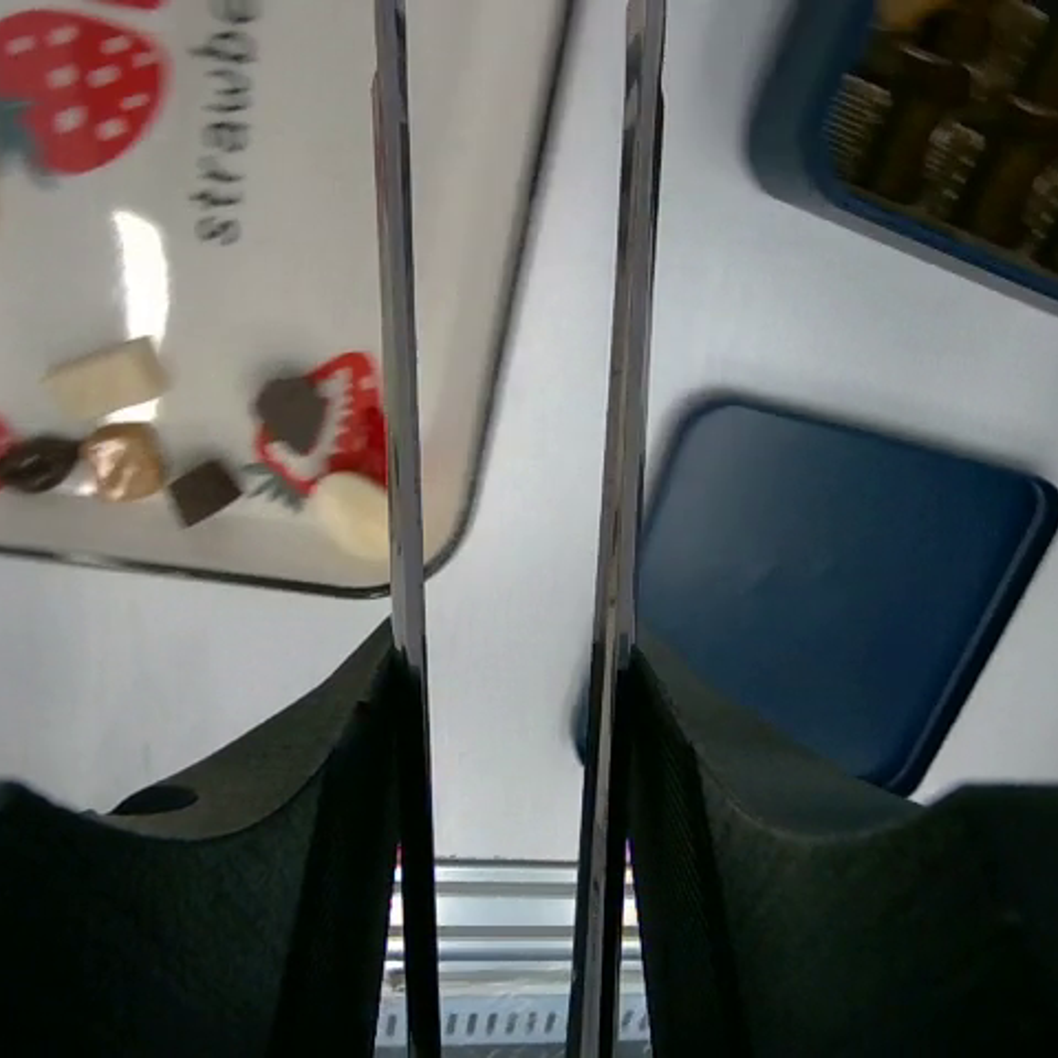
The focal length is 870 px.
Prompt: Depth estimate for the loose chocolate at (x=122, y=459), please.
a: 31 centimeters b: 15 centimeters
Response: a

